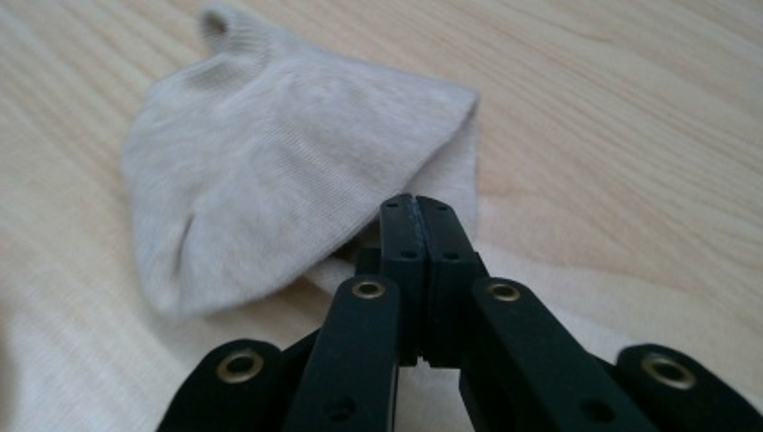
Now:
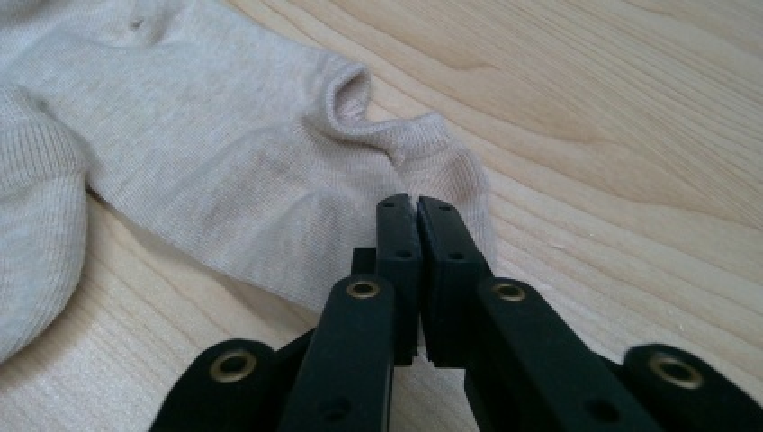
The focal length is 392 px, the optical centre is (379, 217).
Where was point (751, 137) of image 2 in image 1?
[686, 182]
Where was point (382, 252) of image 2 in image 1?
on the gripper
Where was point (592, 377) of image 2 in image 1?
on the gripper
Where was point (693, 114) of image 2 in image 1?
[626, 156]
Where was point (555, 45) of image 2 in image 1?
[477, 81]
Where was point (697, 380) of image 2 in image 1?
on the gripper
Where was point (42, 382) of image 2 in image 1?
out of view
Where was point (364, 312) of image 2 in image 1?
on the gripper
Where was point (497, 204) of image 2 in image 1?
hidden
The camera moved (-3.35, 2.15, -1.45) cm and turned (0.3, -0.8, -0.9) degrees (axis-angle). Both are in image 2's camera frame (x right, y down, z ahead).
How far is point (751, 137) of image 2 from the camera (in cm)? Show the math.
Match in image 1: (686, 182)
Lens distortion: small
With the camera's turn undone = (686, 182) rotated by (-0.3, 0.8, 0.9) degrees = (695, 189)
Shift in x = 695 - 751 = -56 px
Pixels from centre = 695 - 379 = 316 px
Depth = (focal length · move right - pixels from centre · move ahead) / shift = (392 · (-3.35) - 316 · (-1.45)) / (-56) = (-1313.2 - (-458.2)) / (-56) = -855 / (-56) = 15.3 cm
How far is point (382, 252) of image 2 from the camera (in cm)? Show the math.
Match in image 1: it moves with the camera, so can't triangulate
Estimated depth ≈ 7.9 cm
